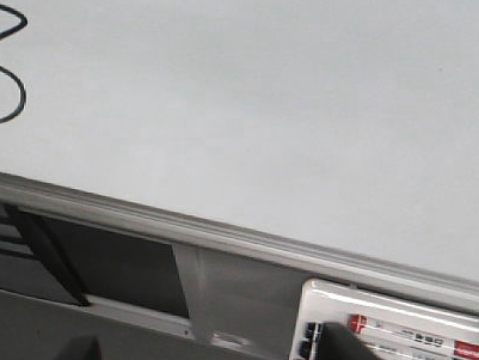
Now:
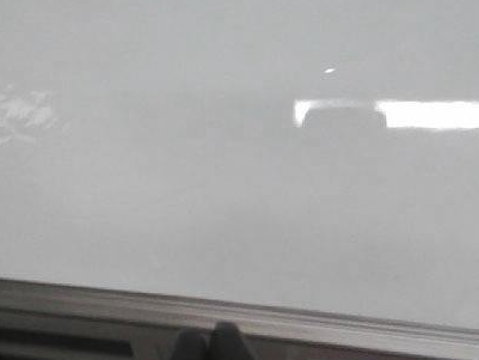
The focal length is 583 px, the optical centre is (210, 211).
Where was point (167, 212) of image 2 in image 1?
[225, 146]
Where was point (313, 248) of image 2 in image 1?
[373, 200]
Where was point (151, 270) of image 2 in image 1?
[202, 197]
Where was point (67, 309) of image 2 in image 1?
[115, 220]
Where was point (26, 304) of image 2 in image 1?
[74, 211]
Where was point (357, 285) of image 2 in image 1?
[410, 238]
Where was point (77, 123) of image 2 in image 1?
[131, 41]
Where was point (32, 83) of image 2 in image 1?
out of view
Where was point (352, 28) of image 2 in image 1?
out of view
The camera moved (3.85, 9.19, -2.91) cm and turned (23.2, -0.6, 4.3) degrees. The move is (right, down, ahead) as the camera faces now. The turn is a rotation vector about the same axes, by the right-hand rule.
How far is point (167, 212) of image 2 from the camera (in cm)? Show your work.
Match in image 1: (225, 146)
Lens distortion: small
With the camera's turn undone = (225, 146) rotated by (-23.2, 0.6, -4.3) degrees = (236, 386)
Shift in y = 386 - 212 = 174 px
Pixels from centre = 386 - 211 = 175 px
Depth = (focal length * move down - pixels from centre * move ahead) / shift = (583 * 9.19 - 175 * (-2.91)) / 174 = (5357.77 - (-509.25)) / 174 = 5867.02 / 174 = 33.7 cm
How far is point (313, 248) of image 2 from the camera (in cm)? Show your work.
Match in image 1: (373, 200)
Lens distortion: small
With the camera's turn undone = (373, 200) rotated by (-23.2, 0.6, -4.3) degrees = (400, 434)
Shift in y = 434 - 248 = 186 px
Pixels from centre = 434 - 211 = 223 px
Depth = (focal length * move down - pixels from centre * move ahead) / shift = (583 * 9.19 - 223 * (-2.91)) / 186 = (5357.77 - (-648.93)) / 186 = 6006.7 / 186 = 32.3 cm
